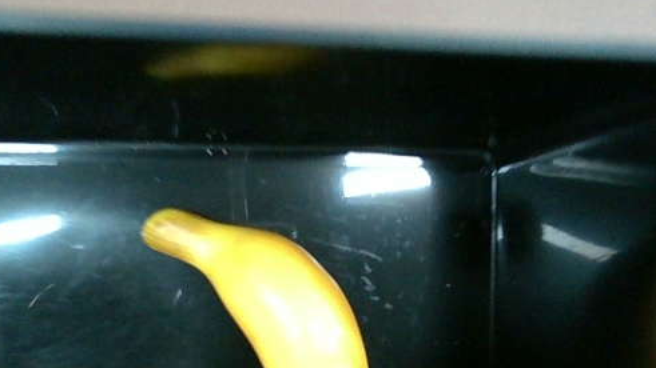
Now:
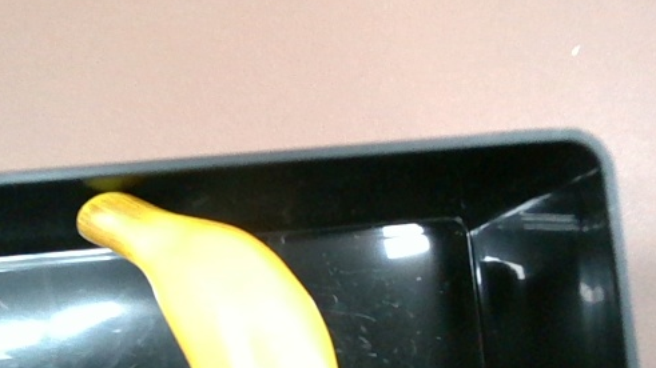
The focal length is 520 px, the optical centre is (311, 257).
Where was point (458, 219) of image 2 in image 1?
[487, 155]
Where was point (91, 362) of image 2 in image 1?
[45, 280]
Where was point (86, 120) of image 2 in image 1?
out of view
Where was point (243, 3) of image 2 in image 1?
out of view
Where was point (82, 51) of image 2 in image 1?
out of view
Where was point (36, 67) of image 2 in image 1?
out of view
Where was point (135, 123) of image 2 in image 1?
out of view
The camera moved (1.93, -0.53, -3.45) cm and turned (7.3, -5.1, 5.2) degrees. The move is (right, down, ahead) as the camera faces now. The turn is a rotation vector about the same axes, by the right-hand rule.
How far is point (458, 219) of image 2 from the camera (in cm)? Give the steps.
Same point in image 1: (487, 155)
Lens distortion: small
With the camera's turn undone = (487, 155) rotated by (-7.3, 5.1, -5.2) degrees = (529, 202)
Shift in x = 529 − 458 = 71 px
Pixels from centre = 529 − 311 = 218 px
Depth = (focal length × move right − pixels from centre × move ahead) / shift = (520 × 1.93 − 218 × (-3.45)) / 71 = (1003.6 − (-752.1)) / 71 = 1755.7 / 71 = 24.7 cm
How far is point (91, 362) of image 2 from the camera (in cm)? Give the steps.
Same point in image 1: (45, 280)
Lens distortion: small
With the camera's turn undone = (45, 280) rotated by (-7.3, 5.1, -5.2) degrees = (103, 366)
Shift in x = 103 − 91 = 12 px
Pixels from centre = 103 − 311 = -208 px
Depth = (focal length × move right − pixels from centre × move ahead) / shift = (520 × 1.93 − (-208) × (-3.45)) / 12 = (1003.6 − 717.6) / 12 = 286 / 12 = 23.8 cm
